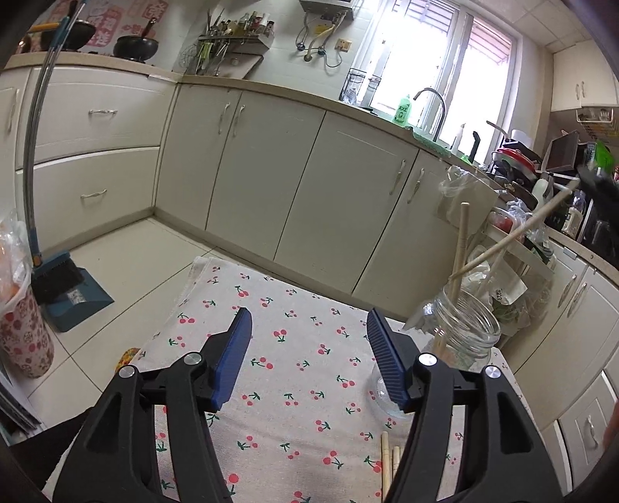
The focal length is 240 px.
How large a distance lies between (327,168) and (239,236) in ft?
1.619

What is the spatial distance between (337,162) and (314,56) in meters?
0.924

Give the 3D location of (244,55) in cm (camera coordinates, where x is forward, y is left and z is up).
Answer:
(112.2, 41.6, 128.3)

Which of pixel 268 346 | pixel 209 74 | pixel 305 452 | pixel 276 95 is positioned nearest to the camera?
pixel 305 452

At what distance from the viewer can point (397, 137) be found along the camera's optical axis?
75.2 cm

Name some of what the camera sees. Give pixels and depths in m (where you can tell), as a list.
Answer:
- clear glass jar (465, 332)
- green bottle (404, 110): 1.145 m
- cherry-print cloth (278, 348): 0.209 m

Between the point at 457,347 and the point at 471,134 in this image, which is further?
the point at 471,134

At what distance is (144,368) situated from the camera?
0.132 m

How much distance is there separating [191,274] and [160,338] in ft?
0.430

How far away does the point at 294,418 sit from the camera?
149 millimetres

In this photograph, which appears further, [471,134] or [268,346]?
[471,134]

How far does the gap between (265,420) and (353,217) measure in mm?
827

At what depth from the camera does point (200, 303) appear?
0.217m

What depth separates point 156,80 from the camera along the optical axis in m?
0.675

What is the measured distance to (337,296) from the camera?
104.9 cm

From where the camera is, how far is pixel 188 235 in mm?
1105

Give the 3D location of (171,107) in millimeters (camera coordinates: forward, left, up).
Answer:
(864, 663, 702)

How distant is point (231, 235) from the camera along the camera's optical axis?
105.6 centimetres
